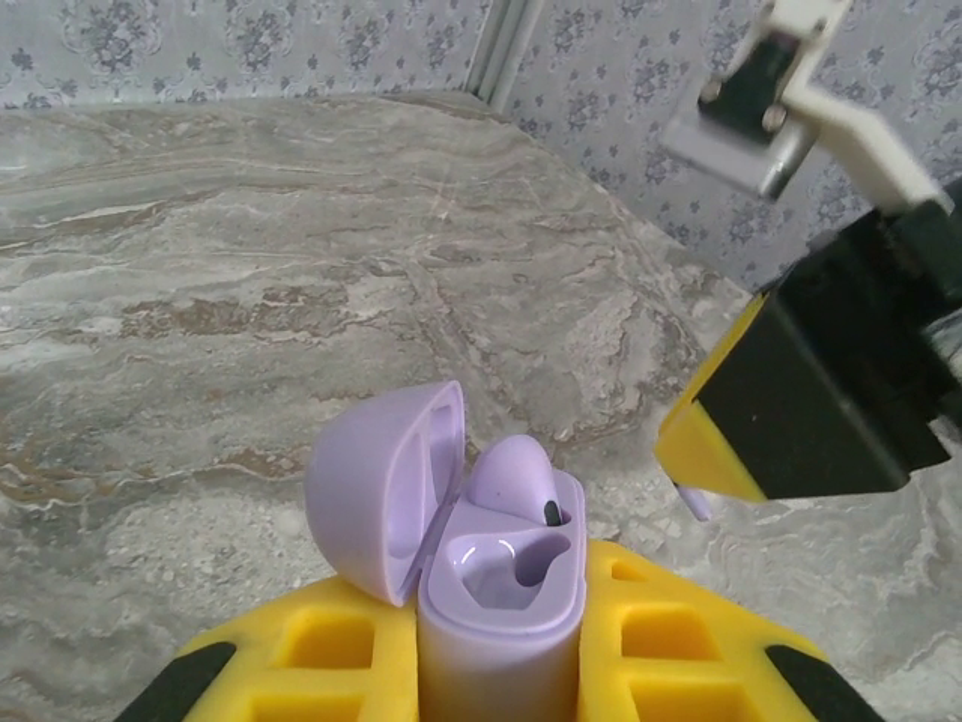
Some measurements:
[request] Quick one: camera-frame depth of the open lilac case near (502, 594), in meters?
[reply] around 0.079 meters
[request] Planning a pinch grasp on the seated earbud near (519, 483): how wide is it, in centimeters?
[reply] around 1.2 centimeters
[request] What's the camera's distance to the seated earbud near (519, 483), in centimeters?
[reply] around 8.7 centimeters
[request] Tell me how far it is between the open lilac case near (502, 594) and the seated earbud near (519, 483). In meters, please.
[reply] around 0.016 meters
